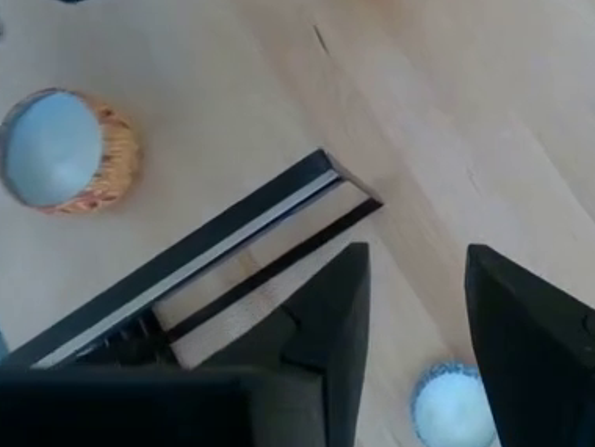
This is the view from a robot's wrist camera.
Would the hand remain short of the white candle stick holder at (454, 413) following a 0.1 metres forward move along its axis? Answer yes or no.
yes
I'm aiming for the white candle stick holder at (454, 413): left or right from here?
right
